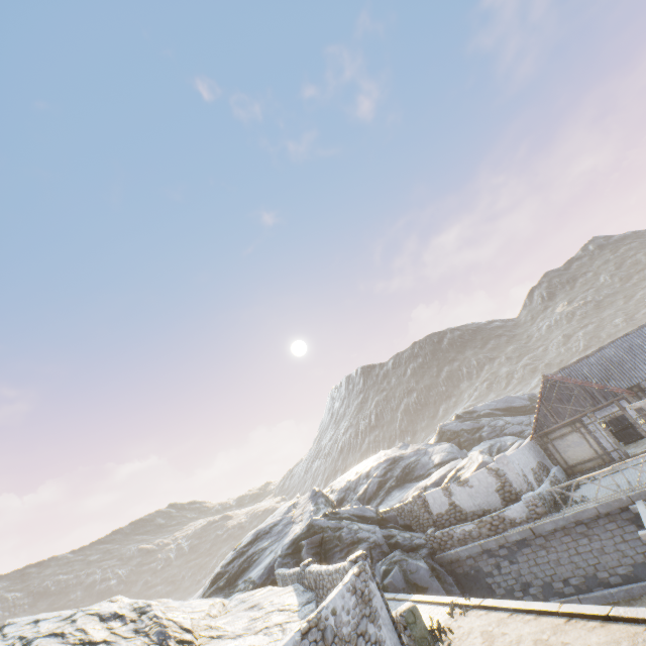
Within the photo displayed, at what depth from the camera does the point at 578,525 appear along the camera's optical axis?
50.4 ft

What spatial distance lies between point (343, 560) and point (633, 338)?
84.7ft

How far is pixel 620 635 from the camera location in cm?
745

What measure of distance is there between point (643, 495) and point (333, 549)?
15867 millimetres

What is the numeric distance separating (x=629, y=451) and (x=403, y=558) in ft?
51.1

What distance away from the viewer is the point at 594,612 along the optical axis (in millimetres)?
8336

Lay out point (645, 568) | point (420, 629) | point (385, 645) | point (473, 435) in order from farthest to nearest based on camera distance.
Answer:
point (473, 435) → point (645, 568) → point (420, 629) → point (385, 645)

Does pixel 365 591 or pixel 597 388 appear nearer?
pixel 365 591

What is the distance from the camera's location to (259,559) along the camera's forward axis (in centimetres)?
2445

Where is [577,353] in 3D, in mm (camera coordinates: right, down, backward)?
(58391, 7053, -74000)

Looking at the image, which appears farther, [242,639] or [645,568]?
[645,568]

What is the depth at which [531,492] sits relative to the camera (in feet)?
56.1

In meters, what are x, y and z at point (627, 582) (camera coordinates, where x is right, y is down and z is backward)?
(13.08, 11.17, -13.88)

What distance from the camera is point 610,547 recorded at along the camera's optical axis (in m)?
14.5

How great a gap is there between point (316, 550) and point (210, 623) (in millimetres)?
7664

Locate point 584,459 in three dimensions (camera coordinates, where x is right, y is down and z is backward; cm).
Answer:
(1621, 846, -1998)

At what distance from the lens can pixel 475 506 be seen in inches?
753

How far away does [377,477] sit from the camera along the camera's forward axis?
31.3 meters

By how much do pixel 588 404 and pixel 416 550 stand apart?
13838mm

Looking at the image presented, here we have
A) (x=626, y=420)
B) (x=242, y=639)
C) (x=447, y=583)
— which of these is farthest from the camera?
(x=626, y=420)

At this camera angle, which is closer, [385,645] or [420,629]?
[385,645]

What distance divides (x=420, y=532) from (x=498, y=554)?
530 centimetres

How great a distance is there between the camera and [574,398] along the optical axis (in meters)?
20.4
